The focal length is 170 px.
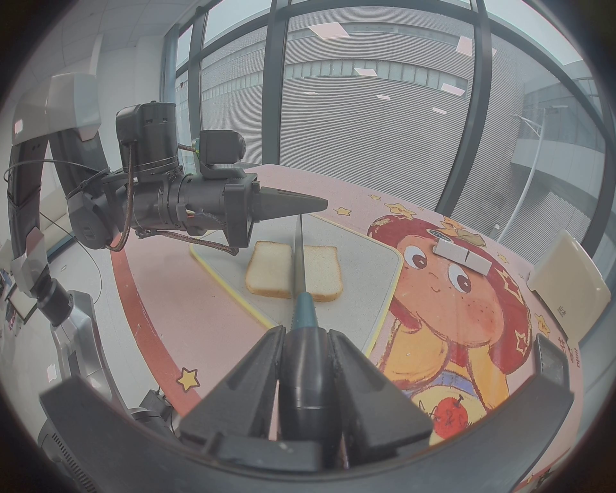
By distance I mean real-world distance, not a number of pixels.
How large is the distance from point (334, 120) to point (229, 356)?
1406mm

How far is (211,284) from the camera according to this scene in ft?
0.54

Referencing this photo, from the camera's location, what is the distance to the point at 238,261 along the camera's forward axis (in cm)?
19.6

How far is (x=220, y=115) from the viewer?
1523 millimetres

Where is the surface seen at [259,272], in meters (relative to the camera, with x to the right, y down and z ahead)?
(-0.048, 0.026, 0.171)

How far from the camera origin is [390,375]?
0.11m

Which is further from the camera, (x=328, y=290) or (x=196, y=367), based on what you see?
(x=328, y=290)

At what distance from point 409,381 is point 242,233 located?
186 millimetres

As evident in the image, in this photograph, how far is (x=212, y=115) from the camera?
5.189ft

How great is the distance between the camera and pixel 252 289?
0.16m

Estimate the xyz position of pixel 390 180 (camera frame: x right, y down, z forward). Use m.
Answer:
(0.603, -0.473, 1.065)

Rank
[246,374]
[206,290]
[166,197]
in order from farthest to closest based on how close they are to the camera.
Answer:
[206,290], [166,197], [246,374]

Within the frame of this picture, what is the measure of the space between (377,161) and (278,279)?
1.21m

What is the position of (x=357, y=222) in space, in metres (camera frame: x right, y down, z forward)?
(0.095, -0.045, 0.299)

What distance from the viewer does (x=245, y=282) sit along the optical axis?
0.563 ft

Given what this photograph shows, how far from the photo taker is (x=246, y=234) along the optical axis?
128mm

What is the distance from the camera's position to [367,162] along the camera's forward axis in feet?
3.58

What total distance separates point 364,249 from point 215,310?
0.20 meters

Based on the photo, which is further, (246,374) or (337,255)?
(337,255)

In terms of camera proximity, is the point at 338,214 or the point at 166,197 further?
the point at 338,214

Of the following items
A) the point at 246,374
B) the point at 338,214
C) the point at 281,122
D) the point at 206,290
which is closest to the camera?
the point at 246,374

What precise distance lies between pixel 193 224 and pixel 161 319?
99 millimetres

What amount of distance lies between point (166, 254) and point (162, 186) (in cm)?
11.3
